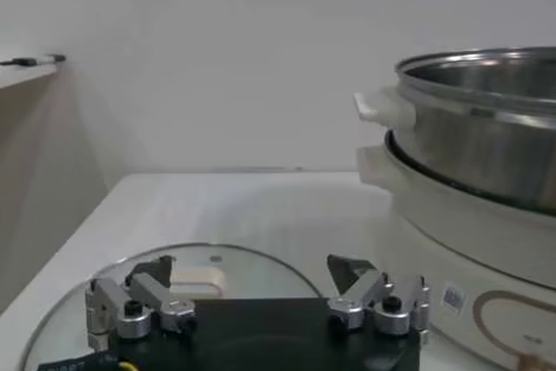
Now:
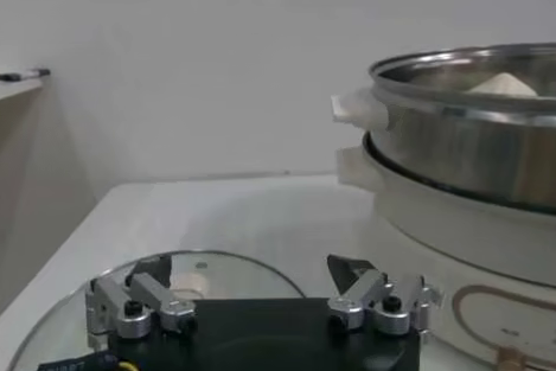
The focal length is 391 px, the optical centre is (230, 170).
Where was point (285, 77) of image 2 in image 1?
[302, 72]
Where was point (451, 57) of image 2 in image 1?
[479, 58]
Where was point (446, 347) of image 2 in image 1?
[465, 353]
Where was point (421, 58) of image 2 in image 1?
[449, 58]
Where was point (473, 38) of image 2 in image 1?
[496, 39]
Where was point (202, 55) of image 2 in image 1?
[219, 46]
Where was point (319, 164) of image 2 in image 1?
[332, 161]
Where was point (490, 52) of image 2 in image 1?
[520, 54]
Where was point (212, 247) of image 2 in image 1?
[226, 241]
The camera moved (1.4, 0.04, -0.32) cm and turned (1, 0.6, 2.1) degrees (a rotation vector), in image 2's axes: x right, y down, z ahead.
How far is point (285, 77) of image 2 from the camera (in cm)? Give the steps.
Match in image 1: (302, 72)
Lens distortion: small
With the camera's turn undone = (302, 72) rotated by (-1, -0.6, -2.1) degrees = (294, 77)
Shift in x = 294 − 285 = 9 px, too small to triangulate
Depth by eye ≈ 64.4 cm
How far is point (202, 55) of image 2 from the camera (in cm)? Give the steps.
Match in image 1: (219, 46)
Lens distortion: small
With the camera's turn undone = (219, 46) rotated by (-1, -0.6, -2.1) degrees = (211, 54)
Shift in x = 211 − 202 = 9 px, too small to triangulate
Depth by eye ≈ 64.6 cm
